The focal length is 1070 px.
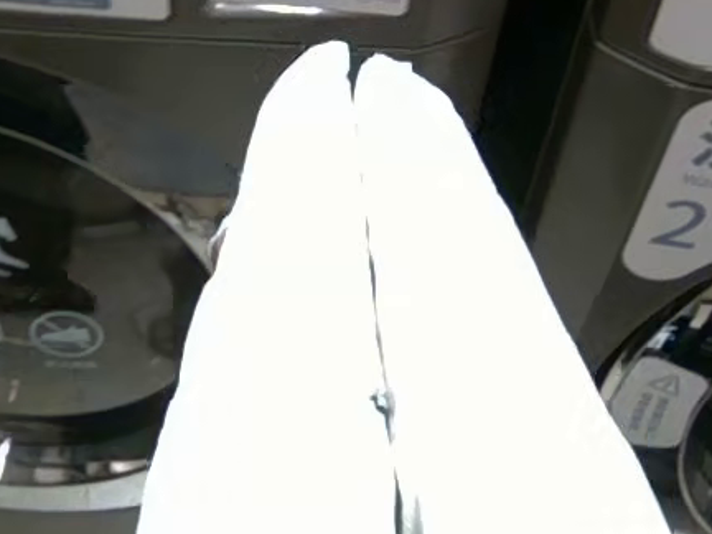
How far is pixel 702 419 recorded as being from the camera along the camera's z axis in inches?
33.15

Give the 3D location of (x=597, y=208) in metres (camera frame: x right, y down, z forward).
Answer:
(0.145, -0.037, 0.676)

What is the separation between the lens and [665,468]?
2.851ft

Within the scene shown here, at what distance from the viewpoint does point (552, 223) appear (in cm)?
70.5

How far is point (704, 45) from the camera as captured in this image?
56.2 cm

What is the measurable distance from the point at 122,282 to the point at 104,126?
0.17 m

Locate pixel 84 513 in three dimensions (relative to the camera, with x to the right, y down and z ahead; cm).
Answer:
(-25.7, 22.9, 101.8)

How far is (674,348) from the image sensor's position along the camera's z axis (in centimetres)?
76.8

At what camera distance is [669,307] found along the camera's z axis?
2.424 feet

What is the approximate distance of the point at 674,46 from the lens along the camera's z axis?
56.8 centimetres

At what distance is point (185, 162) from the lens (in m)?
0.66

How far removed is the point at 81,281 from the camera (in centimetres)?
77.3

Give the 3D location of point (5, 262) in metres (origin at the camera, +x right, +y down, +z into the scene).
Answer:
(-0.253, -0.003, 0.759)
